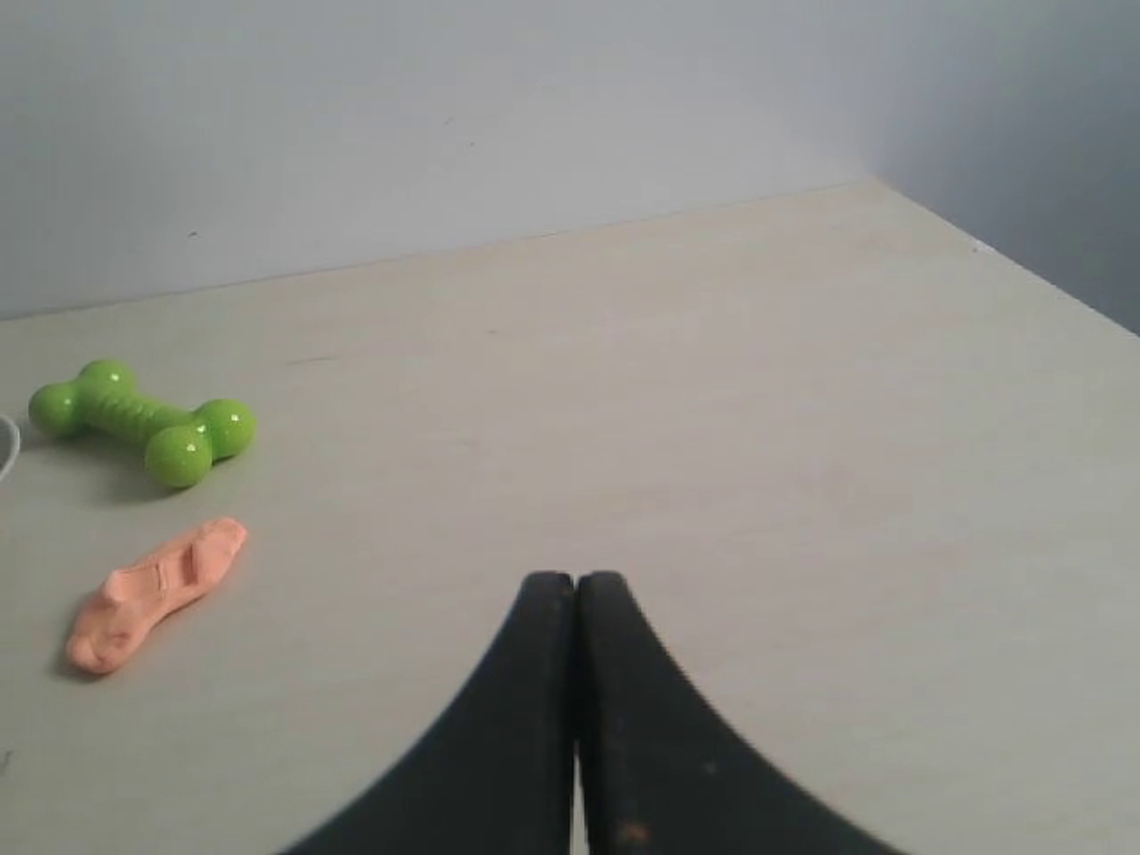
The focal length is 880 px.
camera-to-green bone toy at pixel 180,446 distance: 44.5 centimeters.
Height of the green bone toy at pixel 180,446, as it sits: 2.8 centimeters.
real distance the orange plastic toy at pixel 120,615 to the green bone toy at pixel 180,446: 10.2 centimeters.
